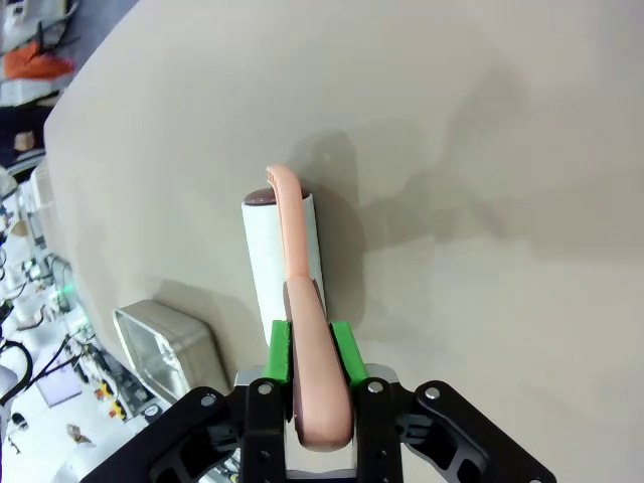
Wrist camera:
### What's the distance to point 36,50 from the camera position, in mm?
2301

### distance from camera to point 135,385, in mm?
1706

### Checking: how far is point 367,120 from my camera right now, in mm?
197

### Estimate depth: point 599,209. I need it in mm.
137

### I need to know which is nearer the camera, point 199,42 or point 580,104.
point 580,104

